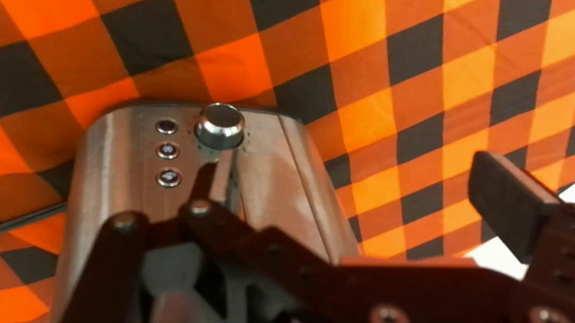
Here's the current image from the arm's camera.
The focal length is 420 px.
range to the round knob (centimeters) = 21.7
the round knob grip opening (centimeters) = 2.6
